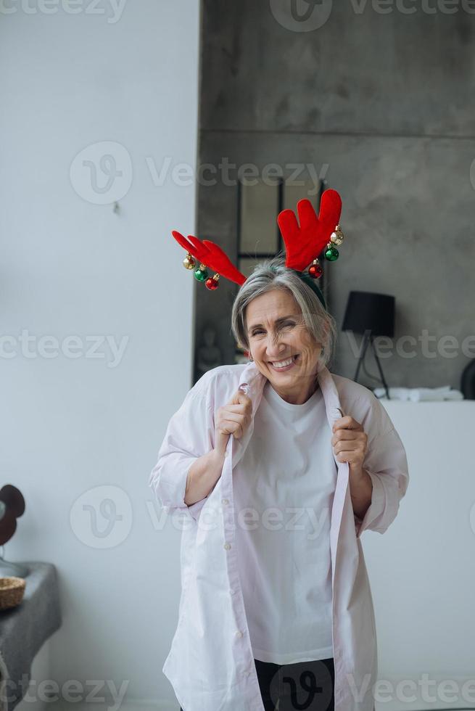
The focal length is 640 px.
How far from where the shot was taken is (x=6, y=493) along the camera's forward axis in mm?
2766

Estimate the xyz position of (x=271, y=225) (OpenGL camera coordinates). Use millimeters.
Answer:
(217, 830, -4109)

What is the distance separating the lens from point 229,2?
414 cm

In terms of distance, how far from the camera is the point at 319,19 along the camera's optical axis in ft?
13.6

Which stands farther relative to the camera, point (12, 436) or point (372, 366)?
point (372, 366)

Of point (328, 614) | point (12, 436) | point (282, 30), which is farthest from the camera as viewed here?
point (282, 30)

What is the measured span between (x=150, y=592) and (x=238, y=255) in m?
2.11

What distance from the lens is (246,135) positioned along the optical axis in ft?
13.5

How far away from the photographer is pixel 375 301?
3.91 metres

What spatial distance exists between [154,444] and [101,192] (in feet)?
3.93

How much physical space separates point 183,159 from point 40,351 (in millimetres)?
1115

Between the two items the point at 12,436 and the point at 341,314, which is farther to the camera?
the point at 341,314

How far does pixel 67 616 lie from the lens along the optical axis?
9.89ft

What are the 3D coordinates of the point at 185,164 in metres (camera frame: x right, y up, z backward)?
(-0.24, 0.89, -3.02)

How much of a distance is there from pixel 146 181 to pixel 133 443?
48.4 inches

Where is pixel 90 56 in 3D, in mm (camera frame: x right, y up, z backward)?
(-685, 1389, -3000)

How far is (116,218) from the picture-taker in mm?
3010

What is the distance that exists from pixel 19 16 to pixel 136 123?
729 mm

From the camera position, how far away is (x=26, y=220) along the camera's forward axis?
300 centimetres

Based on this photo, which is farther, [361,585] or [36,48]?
[36,48]

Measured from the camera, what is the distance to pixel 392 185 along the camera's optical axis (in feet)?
13.7

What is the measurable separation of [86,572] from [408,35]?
3.76 m

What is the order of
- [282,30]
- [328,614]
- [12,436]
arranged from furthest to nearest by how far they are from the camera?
[282,30] > [12,436] > [328,614]
